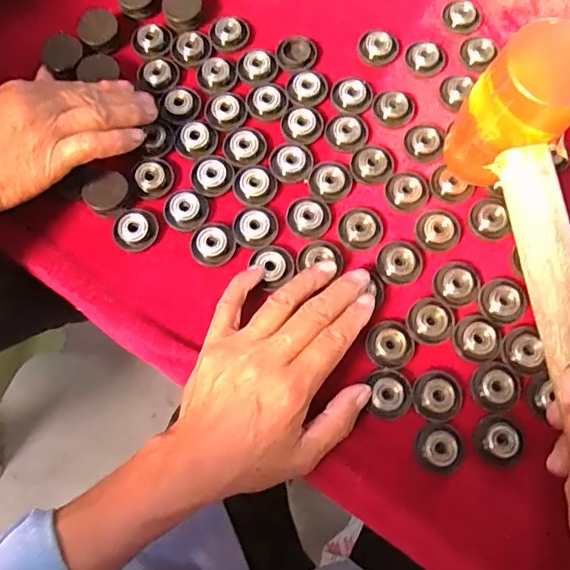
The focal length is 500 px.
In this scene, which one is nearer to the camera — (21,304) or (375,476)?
(375,476)

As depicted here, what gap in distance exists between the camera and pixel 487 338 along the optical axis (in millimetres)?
337

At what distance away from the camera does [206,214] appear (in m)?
0.373

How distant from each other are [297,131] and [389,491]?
0.272m

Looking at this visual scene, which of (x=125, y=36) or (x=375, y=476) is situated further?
(x=125, y=36)

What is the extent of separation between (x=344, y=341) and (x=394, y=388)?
0.168ft

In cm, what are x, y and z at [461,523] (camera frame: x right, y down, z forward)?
(11.4, 15.4, 32.0)

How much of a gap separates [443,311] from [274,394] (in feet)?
0.447

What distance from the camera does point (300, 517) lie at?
0.957 metres

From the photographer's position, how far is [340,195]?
0.380m

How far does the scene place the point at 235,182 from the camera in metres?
0.378

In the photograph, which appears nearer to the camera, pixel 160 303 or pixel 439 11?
pixel 160 303

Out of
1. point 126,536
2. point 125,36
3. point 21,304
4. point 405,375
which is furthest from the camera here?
point 21,304

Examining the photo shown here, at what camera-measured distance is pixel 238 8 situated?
16.88 inches

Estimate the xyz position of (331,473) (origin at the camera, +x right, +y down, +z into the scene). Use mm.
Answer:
(30, 121, 318)

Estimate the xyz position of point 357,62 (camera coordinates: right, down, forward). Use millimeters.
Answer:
(61, -186, 415)

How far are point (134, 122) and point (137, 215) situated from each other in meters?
0.066

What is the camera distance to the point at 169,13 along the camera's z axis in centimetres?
41.5

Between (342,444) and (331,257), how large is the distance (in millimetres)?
128

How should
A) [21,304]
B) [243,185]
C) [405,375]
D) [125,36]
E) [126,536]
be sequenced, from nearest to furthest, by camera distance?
[126,536] < [405,375] < [243,185] < [125,36] < [21,304]

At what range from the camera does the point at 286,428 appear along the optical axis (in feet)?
0.952

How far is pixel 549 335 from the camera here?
0.272 metres

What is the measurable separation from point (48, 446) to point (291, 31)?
1.025m
